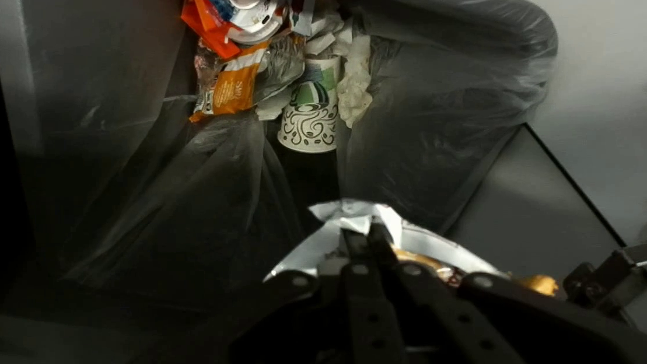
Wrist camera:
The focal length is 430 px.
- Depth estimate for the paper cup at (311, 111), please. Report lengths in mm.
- 517 mm, roughly.
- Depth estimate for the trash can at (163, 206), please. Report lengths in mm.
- 485 mm, roughly.
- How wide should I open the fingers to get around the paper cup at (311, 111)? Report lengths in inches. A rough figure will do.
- About 2 in, judging by the image.
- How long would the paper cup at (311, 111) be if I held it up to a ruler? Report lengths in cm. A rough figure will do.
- Probably 11 cm.
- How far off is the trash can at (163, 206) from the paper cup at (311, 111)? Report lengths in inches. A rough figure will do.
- The distance is about 8 in.
